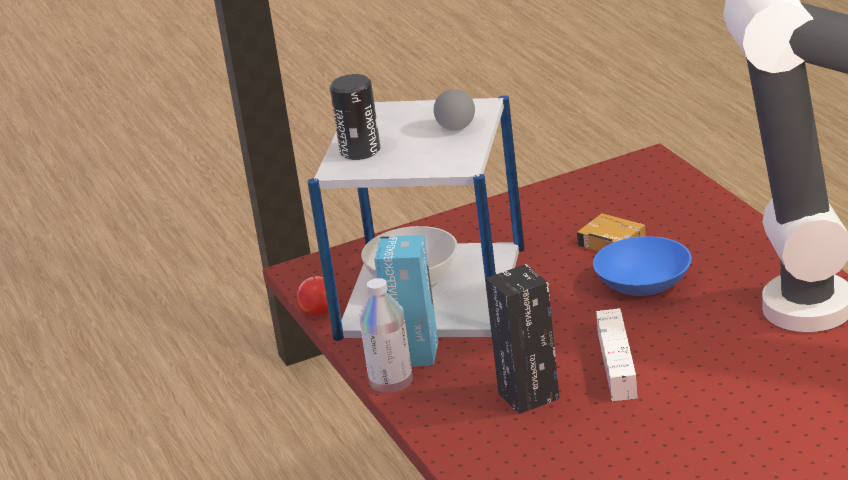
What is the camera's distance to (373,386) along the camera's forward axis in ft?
9.545

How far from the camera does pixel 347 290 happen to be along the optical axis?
3191 mm

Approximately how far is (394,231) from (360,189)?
97mm

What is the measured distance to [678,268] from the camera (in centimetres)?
309.2

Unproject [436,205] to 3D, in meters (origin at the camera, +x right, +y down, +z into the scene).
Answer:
(0.035, -0.097, 5.281)

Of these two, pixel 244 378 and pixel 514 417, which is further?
pixel 244 378

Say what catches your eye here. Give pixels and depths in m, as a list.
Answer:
- box (410, 292): 2.890 m

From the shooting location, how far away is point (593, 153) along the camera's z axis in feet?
17.881

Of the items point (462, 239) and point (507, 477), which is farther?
point (462, 239)

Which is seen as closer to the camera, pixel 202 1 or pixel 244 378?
pixel 244 378

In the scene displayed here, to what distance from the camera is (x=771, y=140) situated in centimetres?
279.0

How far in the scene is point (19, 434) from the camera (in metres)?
4.500

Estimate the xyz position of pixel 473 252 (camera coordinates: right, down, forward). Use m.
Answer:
(0.085, 0.021, 3.227)

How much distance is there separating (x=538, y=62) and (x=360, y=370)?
323.1 cm

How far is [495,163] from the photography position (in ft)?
17.938

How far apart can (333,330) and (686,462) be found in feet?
2.193

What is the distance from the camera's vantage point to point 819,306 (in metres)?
2.907

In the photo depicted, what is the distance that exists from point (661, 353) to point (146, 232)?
2702 mm
